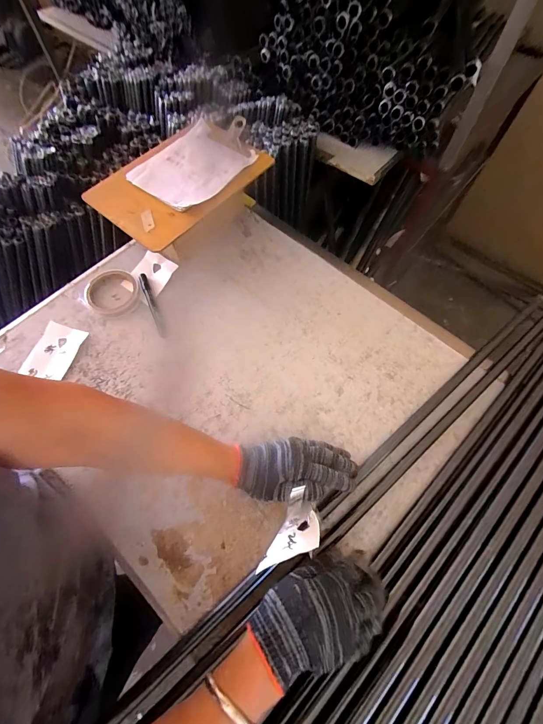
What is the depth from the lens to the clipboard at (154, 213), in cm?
54.3
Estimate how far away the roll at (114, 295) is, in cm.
56.8
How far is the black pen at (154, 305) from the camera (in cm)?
56.9
